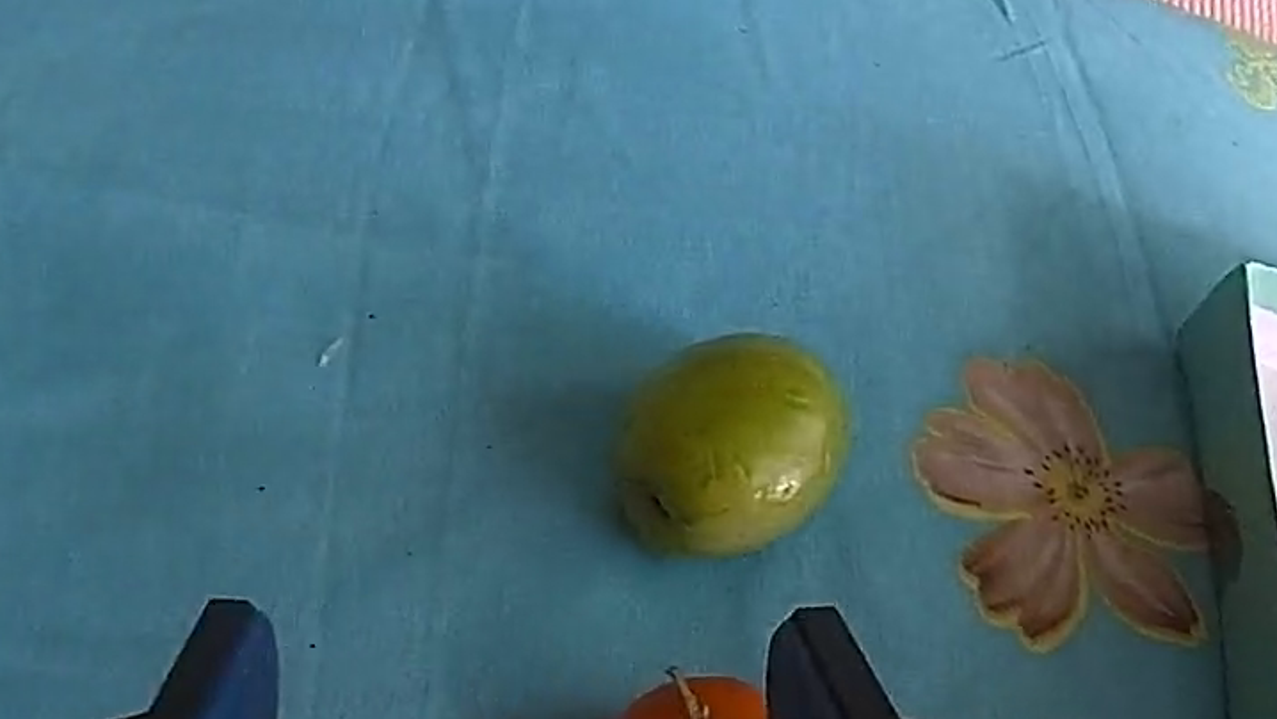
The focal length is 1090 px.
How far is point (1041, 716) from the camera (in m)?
0.188
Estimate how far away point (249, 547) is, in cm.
18.2
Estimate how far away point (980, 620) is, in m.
0.199
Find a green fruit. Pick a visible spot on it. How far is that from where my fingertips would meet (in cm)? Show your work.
Where the fingertips would meet: pixel (510, 622), depth: about 13.1 cm
Green fruit: pixel (735, 444), depth: about 17.9 cm
Forward = object depth - fingertip depth = 17.9 - 13.1 = 4.8 cm
Right of the fingertips: about 3.7 cm
Down from the fingertips: about -1.7 cm
Straight-line distance = sqrt(forward^2 + right^2 + down^2) = sqrt(4.8^2 + 3.7^2 + (-1.7)^2) = 6.3 cm
